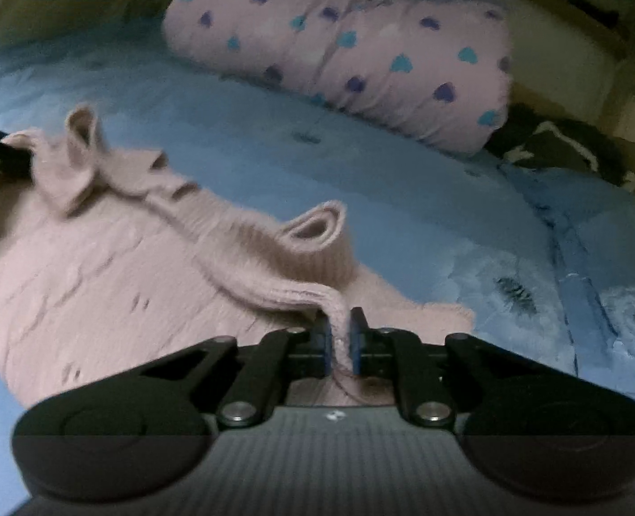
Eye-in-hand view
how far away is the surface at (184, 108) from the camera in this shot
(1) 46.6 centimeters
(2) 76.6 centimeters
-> 1
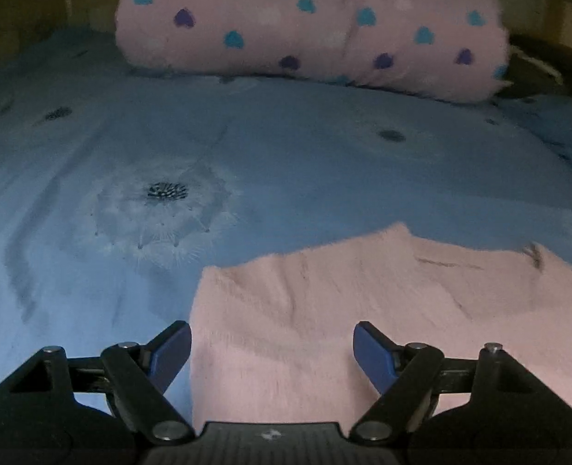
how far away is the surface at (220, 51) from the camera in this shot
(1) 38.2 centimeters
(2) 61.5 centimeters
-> 2
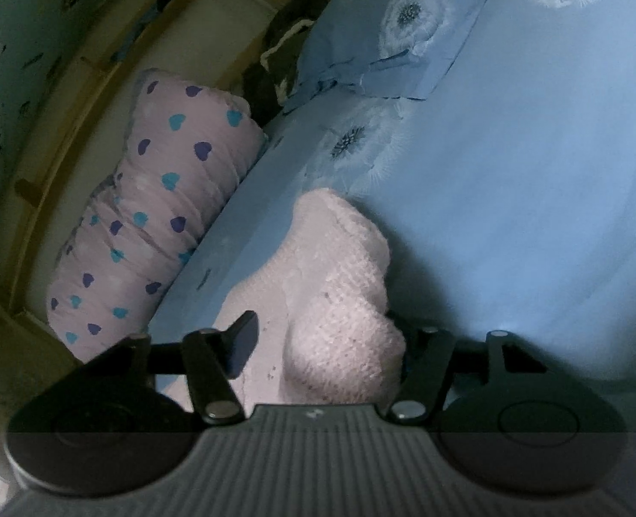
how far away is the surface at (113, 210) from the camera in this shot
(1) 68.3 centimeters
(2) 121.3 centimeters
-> 1
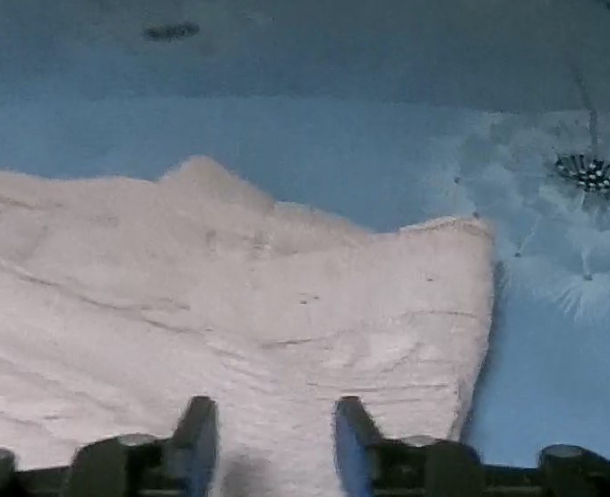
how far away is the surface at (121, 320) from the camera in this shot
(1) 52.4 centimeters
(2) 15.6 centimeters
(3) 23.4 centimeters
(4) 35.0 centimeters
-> 3
